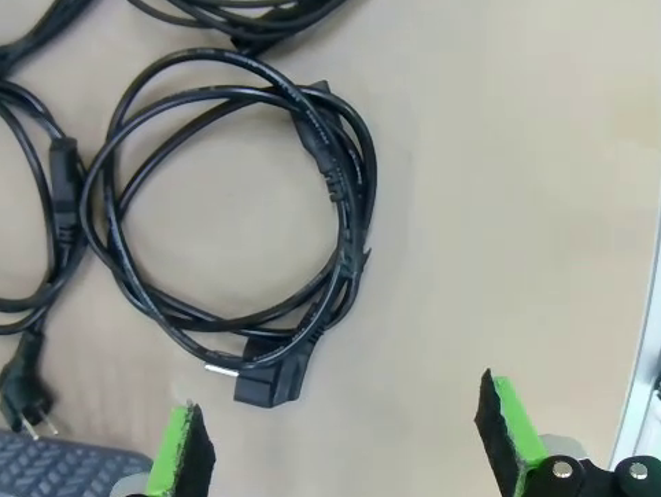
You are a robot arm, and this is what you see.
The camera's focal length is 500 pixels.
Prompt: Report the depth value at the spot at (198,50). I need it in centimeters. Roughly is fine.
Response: 22 cm

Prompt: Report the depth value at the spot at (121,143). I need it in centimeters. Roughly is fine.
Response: 24 cm

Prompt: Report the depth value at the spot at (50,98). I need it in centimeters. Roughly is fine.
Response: 26 cm

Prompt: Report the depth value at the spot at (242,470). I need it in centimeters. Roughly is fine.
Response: 30 cm

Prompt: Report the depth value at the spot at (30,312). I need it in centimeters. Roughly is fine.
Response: 27 cm

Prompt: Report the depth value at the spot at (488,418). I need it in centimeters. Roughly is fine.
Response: 13 cm

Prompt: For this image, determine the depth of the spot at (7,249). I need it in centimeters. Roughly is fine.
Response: 27 cm

